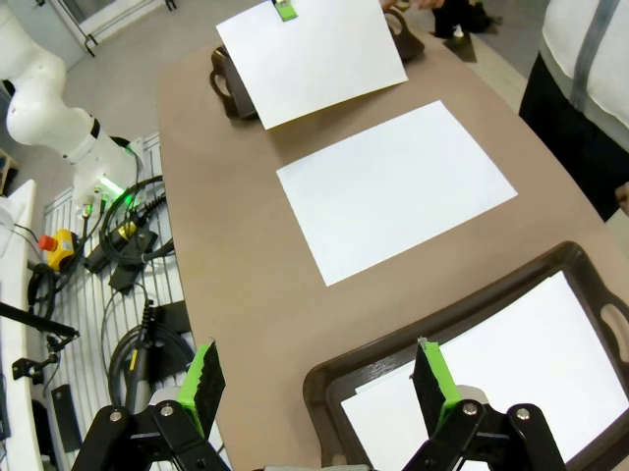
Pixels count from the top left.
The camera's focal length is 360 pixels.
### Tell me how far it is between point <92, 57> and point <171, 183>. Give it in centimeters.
About 396.0 cm, straight-line.

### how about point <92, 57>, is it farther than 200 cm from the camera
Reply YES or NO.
YES

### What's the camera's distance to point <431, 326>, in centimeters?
Depth: 38.2 cm.

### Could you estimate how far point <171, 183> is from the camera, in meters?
I'd estimate 0.584 m.

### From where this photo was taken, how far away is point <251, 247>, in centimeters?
About 49.3 cm from the camera.

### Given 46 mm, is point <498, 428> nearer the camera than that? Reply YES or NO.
NO

